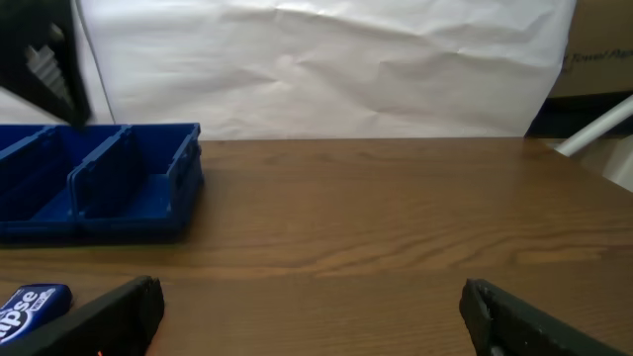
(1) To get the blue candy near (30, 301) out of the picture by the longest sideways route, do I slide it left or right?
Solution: Right
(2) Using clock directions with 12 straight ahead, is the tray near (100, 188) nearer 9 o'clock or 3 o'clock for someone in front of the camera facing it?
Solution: 3 o'clock
